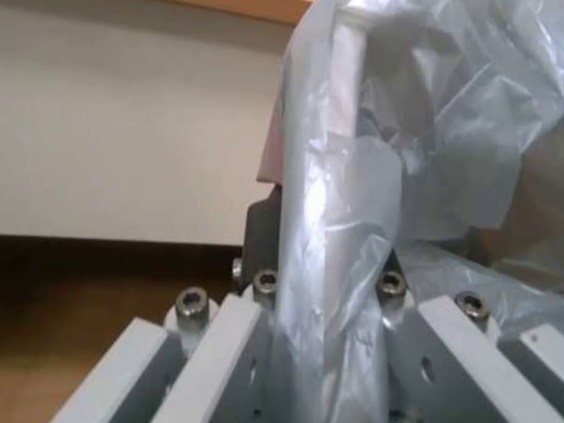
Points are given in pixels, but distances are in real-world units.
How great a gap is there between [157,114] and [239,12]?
0.08 m

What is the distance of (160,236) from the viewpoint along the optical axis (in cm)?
29.8

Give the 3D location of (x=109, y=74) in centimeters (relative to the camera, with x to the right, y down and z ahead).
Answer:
(-11.1, -6.6, 23.5)

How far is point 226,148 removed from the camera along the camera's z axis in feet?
0.90

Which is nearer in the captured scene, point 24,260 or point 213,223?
point 213,223

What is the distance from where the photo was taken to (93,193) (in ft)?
0.89

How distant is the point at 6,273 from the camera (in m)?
0.51

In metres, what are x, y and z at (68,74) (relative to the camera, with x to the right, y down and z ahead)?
(-0.134, -0.065, 0.230)

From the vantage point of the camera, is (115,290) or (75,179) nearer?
(75,179)

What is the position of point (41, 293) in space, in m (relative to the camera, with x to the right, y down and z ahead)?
(-0.328, 0.083, 0.503)

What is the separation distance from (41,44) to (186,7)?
0.291ft

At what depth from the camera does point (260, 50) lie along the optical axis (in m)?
0.25

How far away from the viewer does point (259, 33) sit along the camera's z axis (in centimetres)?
24.2

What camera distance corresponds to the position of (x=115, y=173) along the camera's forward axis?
0.27 meters

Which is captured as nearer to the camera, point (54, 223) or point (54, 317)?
point (54, 223)

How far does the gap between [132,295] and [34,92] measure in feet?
1.12

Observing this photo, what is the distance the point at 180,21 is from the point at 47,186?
0.13 m

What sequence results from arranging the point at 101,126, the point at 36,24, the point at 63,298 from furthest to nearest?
the point at 63,298, the point at 101,126, the point at 36,24

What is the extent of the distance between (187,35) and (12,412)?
1.237 feet

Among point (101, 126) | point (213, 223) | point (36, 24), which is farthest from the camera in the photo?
point (213, 223)

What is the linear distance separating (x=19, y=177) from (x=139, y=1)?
0.420 ft

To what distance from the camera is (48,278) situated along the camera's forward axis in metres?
0.52

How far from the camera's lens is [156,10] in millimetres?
223
